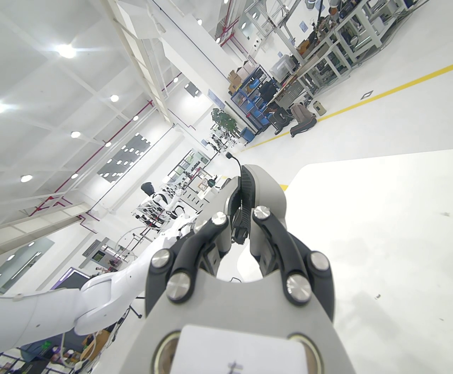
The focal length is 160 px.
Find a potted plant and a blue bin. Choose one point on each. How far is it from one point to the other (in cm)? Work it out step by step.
Potted plant: at (222, 118), depth ≈ 572.5 cm
Blue bin: at (246, 132), depth ≈ 557.0 cm
Gap across the image ≈ 102.3 cm
Depth gap = 572.5 - 557.0 = 15.5 cm
Total distance = √(gap across the image² + depth gap²) = √(102.3² + 15.5²) = 103.5 cm
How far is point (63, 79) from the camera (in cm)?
423.8
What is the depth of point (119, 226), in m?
6.50
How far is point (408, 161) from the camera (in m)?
0.43
